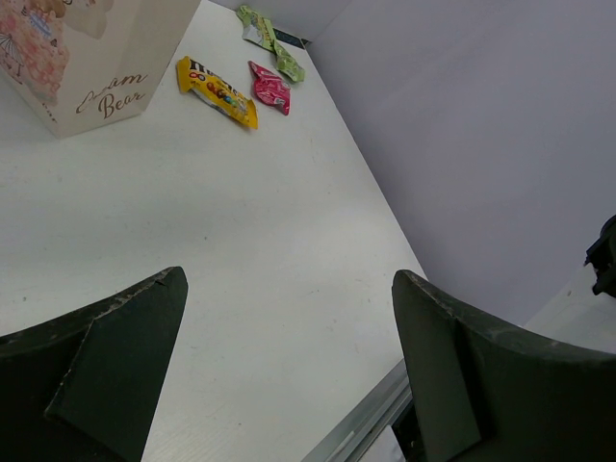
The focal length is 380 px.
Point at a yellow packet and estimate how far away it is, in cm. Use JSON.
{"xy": [217, 93], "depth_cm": 53.7}
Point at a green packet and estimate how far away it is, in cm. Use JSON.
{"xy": [257, 26], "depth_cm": 72.5}
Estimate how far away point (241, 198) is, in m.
0.508
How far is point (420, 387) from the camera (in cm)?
11.4
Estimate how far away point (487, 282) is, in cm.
76.3
